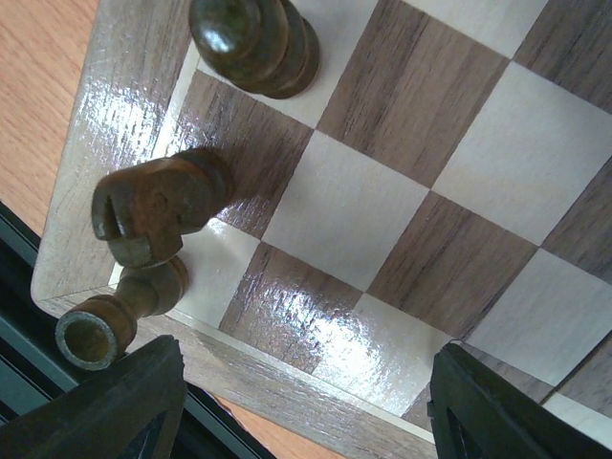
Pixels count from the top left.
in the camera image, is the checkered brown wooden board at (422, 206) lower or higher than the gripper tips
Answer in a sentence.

In the camera image, the checkered brown wooden board at (422, 206) appears higher than the gripper tips.

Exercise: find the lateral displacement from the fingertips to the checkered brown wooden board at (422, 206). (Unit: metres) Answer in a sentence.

Compared with the fingertips, the checkered brown wooden board at (422, 206) sits off to the side by 0.026 m to the right.

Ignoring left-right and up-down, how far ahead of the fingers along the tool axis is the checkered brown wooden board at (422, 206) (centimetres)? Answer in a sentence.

Measured along the approach axis, the fingertips are short of the checkered brown wooden board at (422, 206) by 1.0 cm.

